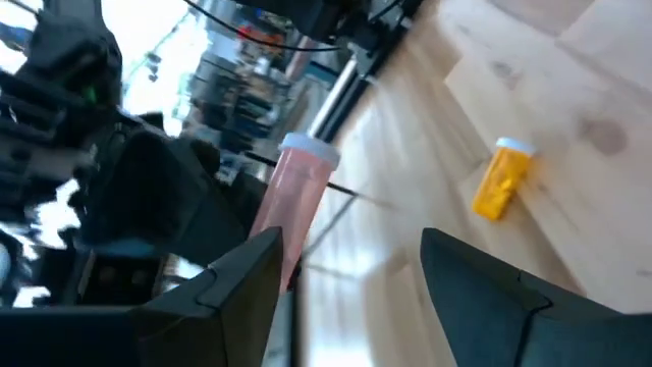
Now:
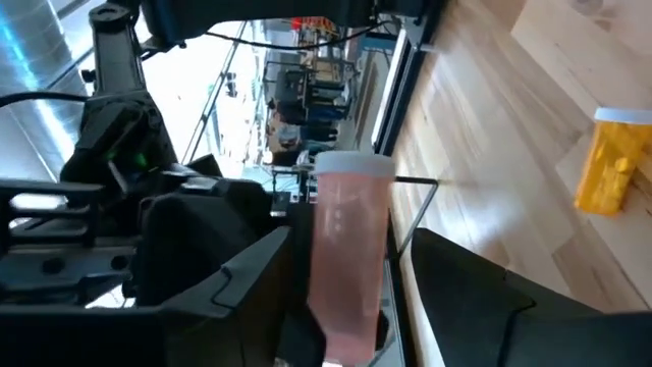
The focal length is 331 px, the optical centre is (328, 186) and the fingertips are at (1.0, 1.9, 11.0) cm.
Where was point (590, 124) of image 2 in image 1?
[489, 155]
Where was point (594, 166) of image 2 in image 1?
[488, 181]
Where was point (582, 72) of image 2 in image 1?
[491, 118]
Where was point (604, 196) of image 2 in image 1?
[492, 205]
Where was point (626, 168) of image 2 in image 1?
[509, 187]
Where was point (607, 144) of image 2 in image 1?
[499, 167]
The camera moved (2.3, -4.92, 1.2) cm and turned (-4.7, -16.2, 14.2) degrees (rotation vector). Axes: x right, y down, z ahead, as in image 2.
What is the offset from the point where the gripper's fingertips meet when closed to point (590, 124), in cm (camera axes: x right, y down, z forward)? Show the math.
Same point in image 1: (489, 155)
Lens distortion: small
Without the rotation = (489, 155) rotated by (4.7, 16.2, -14.2) degrees = (610, 57)
Shift in y = 57 - 124 = -67 px
Pixels from centre = 57 - 186 = -129 px
Depth = (focal length · move down - pixels from centre · move ahead) / shift = (331 · (-4.92) - (-129) · 1.2) / (-67) = (-1628.52 - (-154.8)) / (-67) = -1473.72 / (-67) = 22.0 cm
Right of the camera ≈ 17.7 cm
Down from the camera ≈ -4.1 cm
From the fingertips = (right, down, depth) - fingertips = (17.7, -4.1, 22.0) - (1.0, 1.9, 11.0) = (16.7, -6.0, 11.0) cm
Would the fingertips close on that exact spot? no
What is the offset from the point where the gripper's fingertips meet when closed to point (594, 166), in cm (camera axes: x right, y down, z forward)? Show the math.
Same point in image 1: (488, 181)
Lens distortion: small
Without the rotation = (488, 181) rotated by (4.7, 16.2, -14.2) degrees = (616, 89)
Shift in y = 89 - 166 = -77 px
Pixels from centre = 89 - 186 = -97 px
Depth = (focal length · move down - pixels from centre · move ahead) / shift = (331 · (-4.92) - (-97) · 1.2) / (-77) = (-1628.52 - (-116.4)) / (-77) = -1512.12 / (-77) = 19.6 cm
Right of the camera ≈ 16.0 cm
Down from the camera ≈ -1.2 cm
From the fingertips = (right, down, depth) - fingertips = (16.0, -1.2, 19.6) - (1.0, 1.9, 11.0) = (15.0, -3.1, 8.6) cm
Would the fingertips close on that exact spot? no
